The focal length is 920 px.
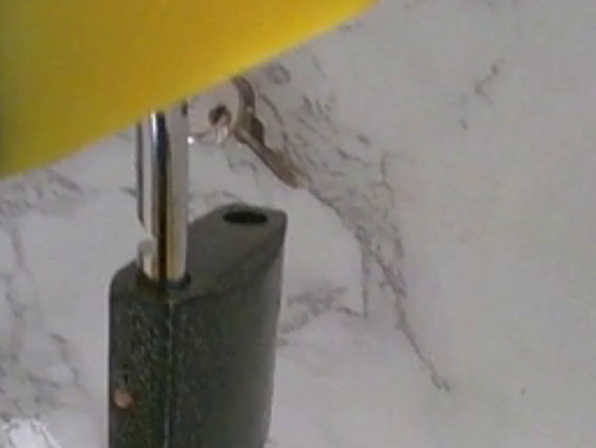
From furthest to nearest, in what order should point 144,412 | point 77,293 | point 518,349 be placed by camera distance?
point 77,293
point 518,349
point 144,412

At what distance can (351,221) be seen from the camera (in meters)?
0.186

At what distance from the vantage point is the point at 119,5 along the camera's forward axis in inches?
2.29

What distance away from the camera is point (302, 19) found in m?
0.071

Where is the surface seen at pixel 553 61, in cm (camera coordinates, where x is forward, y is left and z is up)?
(18.0, -4.7, 3.0)

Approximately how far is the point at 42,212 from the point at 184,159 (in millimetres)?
129

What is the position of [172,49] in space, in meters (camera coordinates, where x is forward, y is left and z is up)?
(0.062, 0.009, 0.012)

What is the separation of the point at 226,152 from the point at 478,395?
0.071 meters

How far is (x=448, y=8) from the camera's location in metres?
0.185

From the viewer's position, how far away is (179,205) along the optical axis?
0.085 m

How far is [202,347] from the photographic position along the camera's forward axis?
8.8cm

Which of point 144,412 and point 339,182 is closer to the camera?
point 144,412

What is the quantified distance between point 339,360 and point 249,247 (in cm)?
9.1

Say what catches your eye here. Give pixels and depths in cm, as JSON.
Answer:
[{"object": "padlock", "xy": [193, 386], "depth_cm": 8.9}, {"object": "shackle", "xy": [154, 200], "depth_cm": 8.4}]

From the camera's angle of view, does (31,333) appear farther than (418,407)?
Yes

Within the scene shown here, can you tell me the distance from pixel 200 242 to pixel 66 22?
0.045m

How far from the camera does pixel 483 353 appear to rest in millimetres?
178

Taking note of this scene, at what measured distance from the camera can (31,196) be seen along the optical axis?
0.670 feet
